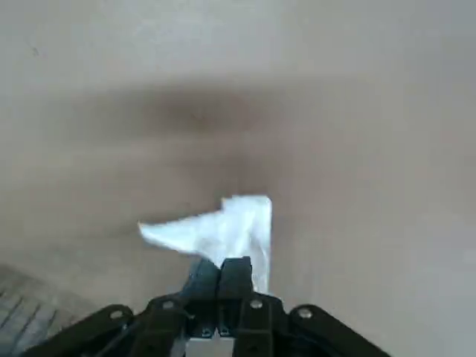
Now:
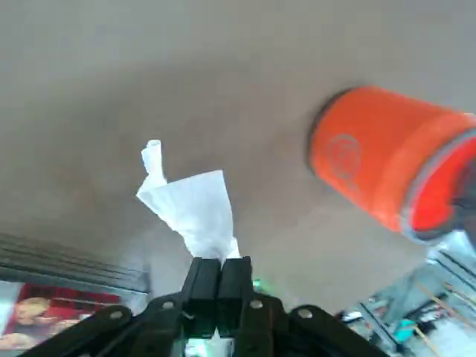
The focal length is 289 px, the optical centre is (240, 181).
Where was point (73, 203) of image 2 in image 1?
hidden
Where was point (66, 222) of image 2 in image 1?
hidden
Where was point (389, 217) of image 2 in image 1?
out of view
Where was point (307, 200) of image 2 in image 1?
out of view
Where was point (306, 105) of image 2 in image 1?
out of view
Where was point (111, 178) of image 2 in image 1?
[292, 267]
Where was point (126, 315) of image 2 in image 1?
on the gripper
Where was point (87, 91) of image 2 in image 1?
[314, 127]
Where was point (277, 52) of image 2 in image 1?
out of view
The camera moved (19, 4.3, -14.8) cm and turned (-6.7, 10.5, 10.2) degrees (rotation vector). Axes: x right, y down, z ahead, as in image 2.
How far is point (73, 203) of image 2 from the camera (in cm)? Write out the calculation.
Same point in image 1: hidden, so can't triangulate
Estimated depth ≈ 40.1 cm
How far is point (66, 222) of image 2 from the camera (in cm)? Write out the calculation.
Same point in image 1: hidden, so can't triangulate
Estimated depth ≈ 41.1 cm
